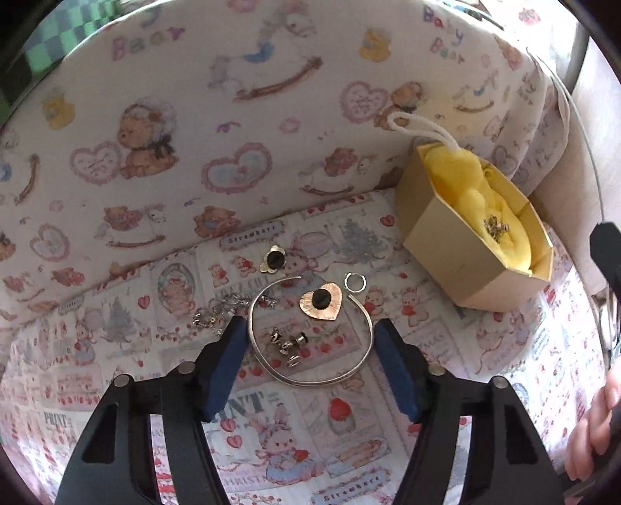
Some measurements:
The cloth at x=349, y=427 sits 0.100 metres from the camera.
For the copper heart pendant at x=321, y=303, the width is 0.024 metres.
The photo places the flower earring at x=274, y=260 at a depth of 0.142 metres.
